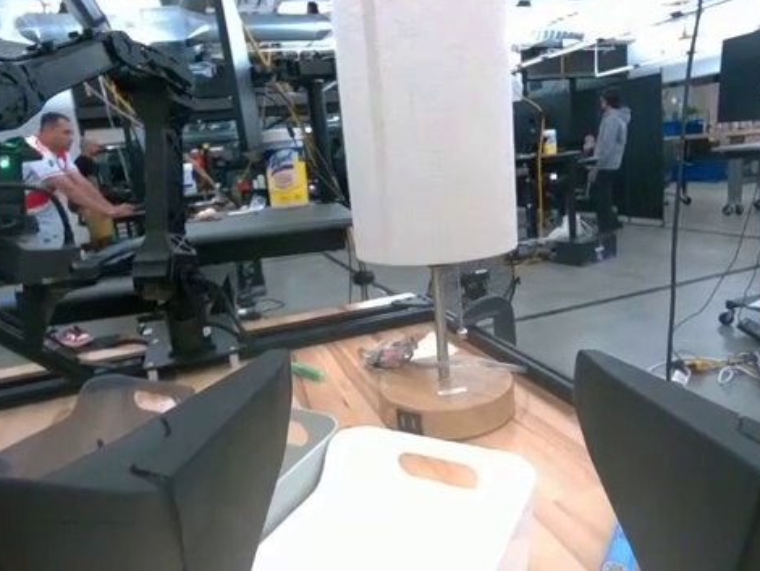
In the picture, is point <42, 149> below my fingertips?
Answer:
No.
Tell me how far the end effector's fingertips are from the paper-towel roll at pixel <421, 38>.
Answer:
I estimate 344mm.
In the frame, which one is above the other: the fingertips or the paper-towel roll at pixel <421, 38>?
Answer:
The paper-towel roll at pixel <421, 38> appears above the fingertips in the frame.
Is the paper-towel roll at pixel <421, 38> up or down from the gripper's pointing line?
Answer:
Shift up.
